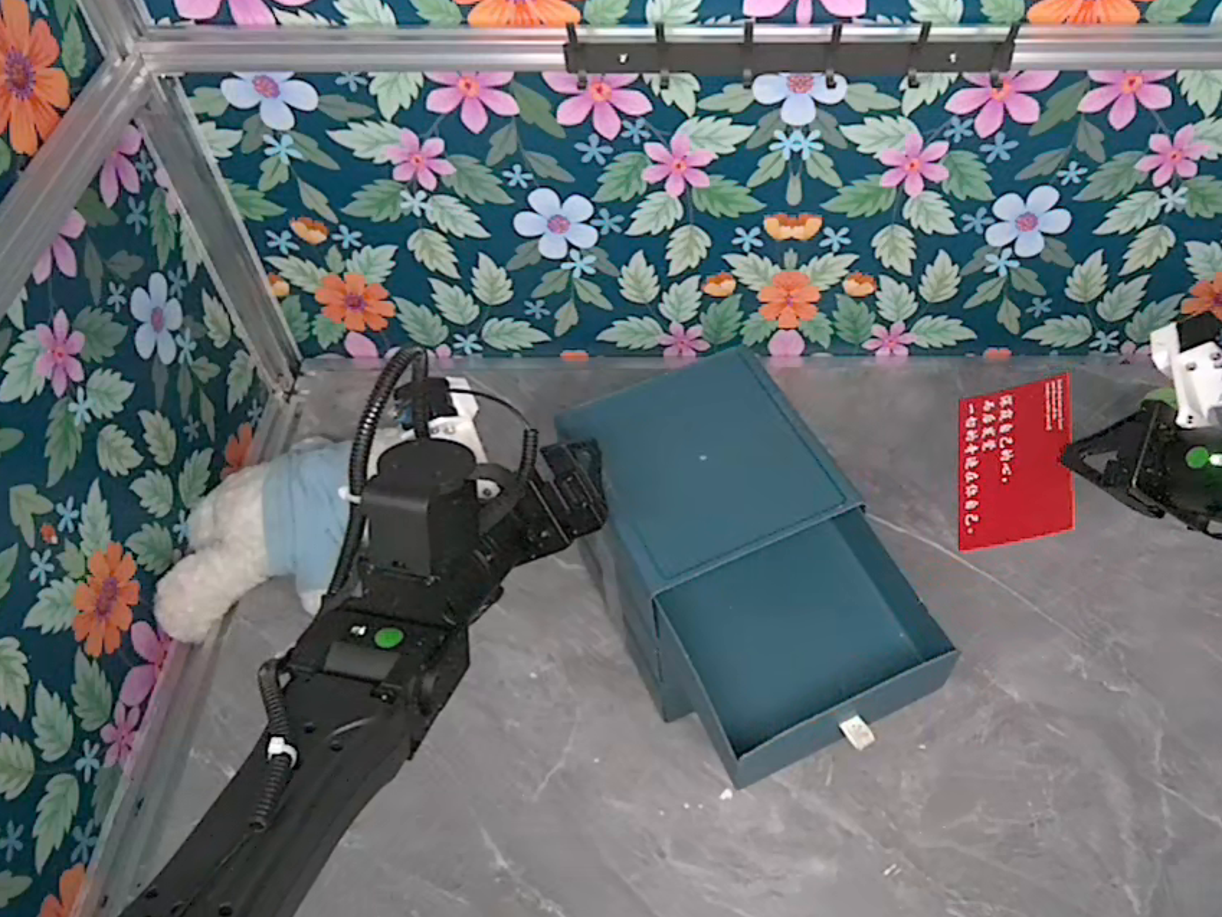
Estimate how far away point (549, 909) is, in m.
0.849
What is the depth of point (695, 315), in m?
1.211
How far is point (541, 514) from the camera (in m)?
0.715
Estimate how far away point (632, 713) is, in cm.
95.3
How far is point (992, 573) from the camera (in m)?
1.050
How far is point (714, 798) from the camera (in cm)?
90.8
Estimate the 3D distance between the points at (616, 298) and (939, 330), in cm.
37.3
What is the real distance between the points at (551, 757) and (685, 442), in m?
0.310
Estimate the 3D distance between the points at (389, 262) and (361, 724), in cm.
73.3
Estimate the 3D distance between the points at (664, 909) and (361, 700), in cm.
40.4
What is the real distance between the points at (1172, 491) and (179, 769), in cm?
85.4
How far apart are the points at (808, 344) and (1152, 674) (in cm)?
52.3
